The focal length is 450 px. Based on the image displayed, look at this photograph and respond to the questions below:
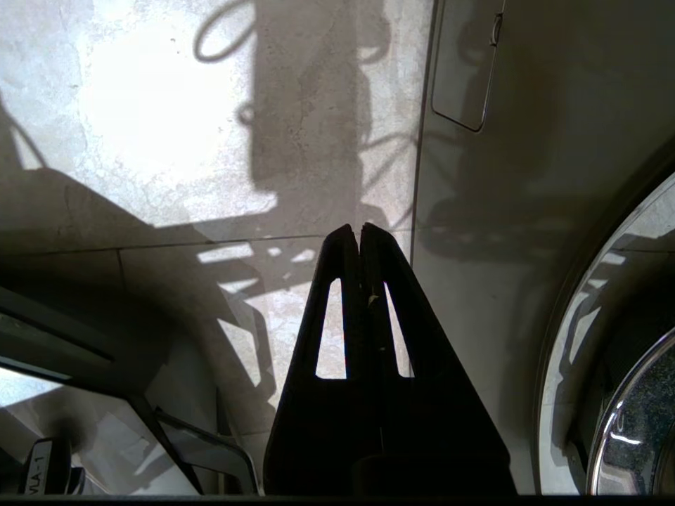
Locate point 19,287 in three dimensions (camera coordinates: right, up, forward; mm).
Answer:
(-354, -38, 493)

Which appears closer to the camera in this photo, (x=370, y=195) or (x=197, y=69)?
(x=197, y=69)

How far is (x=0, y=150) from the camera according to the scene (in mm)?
445

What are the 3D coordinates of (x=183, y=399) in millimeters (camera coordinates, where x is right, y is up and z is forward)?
(-141, -134, 413)

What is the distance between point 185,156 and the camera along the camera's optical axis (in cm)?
48.9

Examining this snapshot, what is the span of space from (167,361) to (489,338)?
0.294 m

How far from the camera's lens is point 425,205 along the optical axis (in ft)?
1.753

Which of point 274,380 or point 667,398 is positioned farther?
point 274,380

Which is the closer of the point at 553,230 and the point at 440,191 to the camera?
the point at 553,230

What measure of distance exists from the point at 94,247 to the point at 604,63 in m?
0.507

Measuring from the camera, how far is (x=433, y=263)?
1.748 ft

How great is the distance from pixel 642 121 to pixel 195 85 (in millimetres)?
387

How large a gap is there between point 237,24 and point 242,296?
315 millimetres

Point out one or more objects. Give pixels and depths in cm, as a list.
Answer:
- dark grey panel (571,140): 29.6 cm

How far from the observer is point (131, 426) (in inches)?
13.74

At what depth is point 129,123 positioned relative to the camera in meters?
0.462

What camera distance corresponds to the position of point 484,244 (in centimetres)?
41.2

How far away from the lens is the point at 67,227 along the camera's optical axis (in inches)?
19.49
